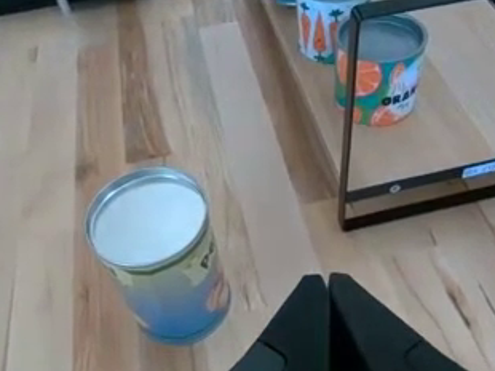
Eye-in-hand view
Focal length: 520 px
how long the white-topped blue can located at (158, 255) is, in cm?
Measured along its longest side, the white-topped blue can located at (158, 255) is about 11.6 centimeters.
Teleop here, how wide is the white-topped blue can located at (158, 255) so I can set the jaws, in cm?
The real-world width of the white-topped blue can located at (158, 255) is close to 6.0 centimeters.
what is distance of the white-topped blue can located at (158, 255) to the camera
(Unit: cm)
The white-topped blue can located at (158, 255) appears at a camera distance of 27.1 centimeters.
